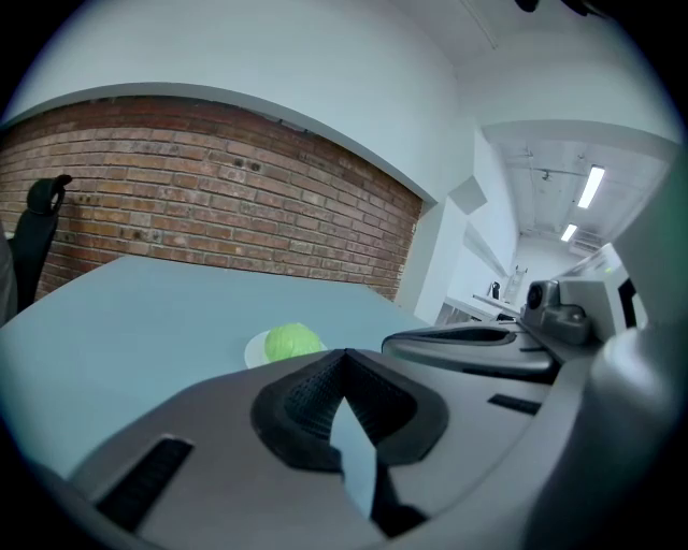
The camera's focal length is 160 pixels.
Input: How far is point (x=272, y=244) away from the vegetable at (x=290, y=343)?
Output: approximately 21.9 in
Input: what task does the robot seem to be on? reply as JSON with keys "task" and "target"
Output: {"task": "likely picking up or handling produce on a table", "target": "light green cabbage-like vegetable"}
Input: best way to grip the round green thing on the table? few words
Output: gently, around its sides
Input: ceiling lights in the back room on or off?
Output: on
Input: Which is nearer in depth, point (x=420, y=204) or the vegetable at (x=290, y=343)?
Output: the vegetable at (x=290, y=343)
